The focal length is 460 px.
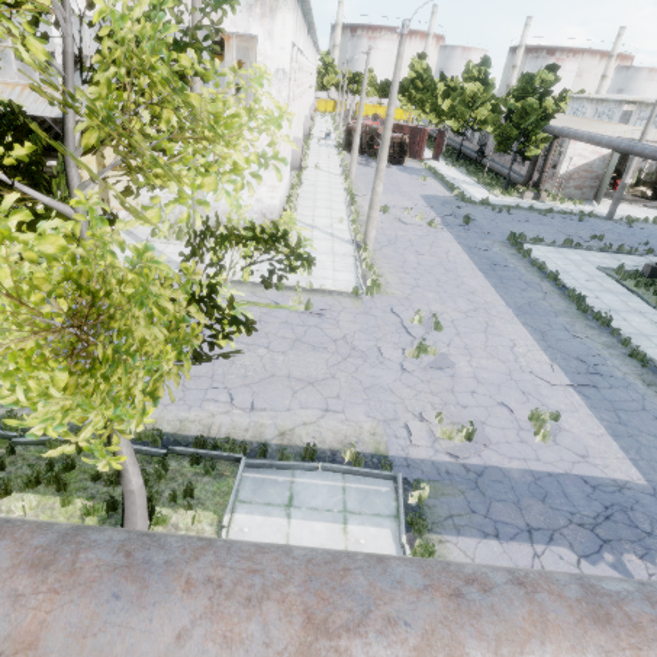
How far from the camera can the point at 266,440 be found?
982 centimetres

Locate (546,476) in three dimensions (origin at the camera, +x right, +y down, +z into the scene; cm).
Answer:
(455, 312, 1002)

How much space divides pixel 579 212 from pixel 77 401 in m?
37.9

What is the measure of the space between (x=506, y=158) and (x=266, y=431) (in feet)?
158

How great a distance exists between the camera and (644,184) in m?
46.9

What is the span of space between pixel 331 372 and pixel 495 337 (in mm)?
6216

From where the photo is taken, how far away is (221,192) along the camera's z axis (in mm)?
4162

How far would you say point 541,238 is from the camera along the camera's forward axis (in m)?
26.1

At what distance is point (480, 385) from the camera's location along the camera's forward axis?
42.1 feet

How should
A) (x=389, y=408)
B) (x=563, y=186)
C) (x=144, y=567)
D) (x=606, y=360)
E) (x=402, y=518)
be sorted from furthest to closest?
(x=563, y=186), (x=606, y=360), (x=389, y=408), (x=402, y=518), (x=144, y=567)

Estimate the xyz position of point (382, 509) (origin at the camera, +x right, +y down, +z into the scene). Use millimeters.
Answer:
(970, 3354, 8635)

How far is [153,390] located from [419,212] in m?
27.5

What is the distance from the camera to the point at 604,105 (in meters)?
72.0

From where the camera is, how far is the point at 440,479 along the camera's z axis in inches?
375

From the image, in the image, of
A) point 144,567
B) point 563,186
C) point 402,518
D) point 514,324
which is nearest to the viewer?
point 144,567

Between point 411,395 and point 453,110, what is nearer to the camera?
point 411,395

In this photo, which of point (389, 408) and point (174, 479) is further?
point (389, 408)

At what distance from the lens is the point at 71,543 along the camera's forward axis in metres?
1.57

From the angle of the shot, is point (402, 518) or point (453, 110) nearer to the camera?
point (402, 518)

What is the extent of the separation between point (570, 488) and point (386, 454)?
3794 millimetres

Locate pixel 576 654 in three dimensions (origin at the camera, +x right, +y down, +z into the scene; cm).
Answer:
(78, 103, 151)

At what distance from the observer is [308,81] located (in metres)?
46.3

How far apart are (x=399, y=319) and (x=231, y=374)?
6.46 meters
